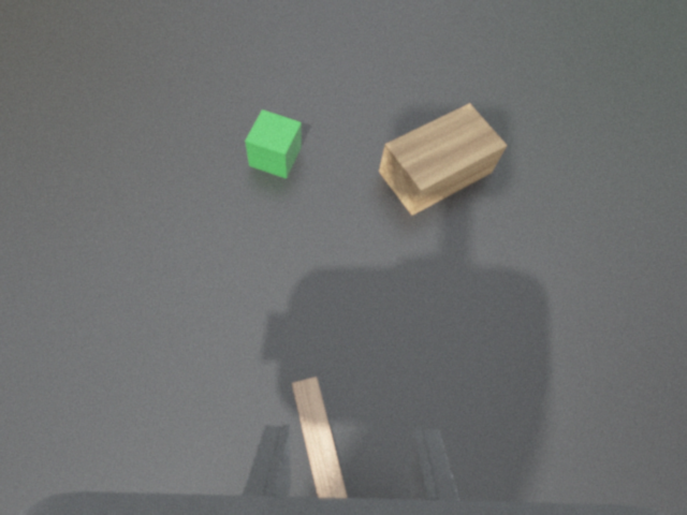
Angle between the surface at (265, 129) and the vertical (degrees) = 90
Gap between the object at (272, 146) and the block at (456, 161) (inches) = 2
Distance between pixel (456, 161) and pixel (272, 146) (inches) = 4
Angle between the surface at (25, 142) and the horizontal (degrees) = 0
